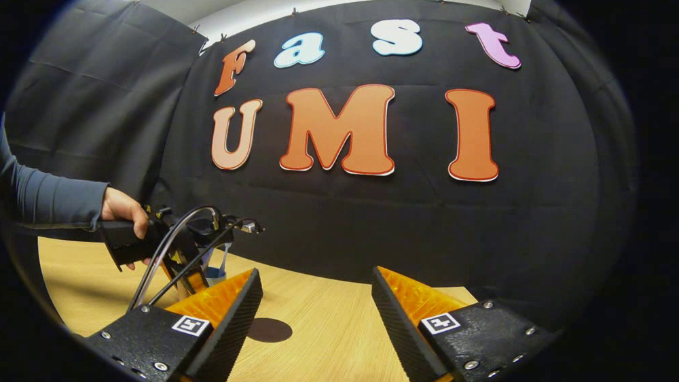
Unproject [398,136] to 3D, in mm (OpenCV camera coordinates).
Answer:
(156, -156, 533)

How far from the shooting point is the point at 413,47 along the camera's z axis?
0.506 m

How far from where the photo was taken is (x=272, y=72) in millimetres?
693

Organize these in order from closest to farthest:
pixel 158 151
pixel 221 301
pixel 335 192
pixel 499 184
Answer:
pixel 221 301 → pixel 499 184 → pixel 335 192 → pixel 158 151

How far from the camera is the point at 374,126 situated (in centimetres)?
55.2

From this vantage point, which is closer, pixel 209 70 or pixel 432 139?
pixel 432 139

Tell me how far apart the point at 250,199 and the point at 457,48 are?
0.903m

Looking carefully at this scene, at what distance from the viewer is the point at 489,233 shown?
17.98 inches

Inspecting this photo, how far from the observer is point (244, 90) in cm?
74.5

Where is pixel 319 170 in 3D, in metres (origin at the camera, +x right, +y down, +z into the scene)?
(-0.057, -0.065, 0.621)

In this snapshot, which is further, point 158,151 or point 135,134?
point 158,151

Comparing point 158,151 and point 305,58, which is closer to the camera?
point 305,58

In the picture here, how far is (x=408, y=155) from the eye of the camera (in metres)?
0.527

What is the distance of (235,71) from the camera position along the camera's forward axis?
0.780 meters

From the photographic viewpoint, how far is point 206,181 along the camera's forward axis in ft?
2.682

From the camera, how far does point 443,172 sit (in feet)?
1.633

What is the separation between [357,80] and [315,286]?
67.6 centimetres

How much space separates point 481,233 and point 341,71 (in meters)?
0.665

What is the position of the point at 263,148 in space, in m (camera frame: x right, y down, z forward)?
(-0.256, -0.163, 0.699)

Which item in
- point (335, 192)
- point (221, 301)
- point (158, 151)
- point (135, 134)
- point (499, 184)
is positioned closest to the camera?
point (221, 301)

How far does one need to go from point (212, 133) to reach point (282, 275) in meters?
0.727

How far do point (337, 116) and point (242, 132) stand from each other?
38.8cm

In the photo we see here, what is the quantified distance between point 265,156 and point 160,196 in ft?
2.452
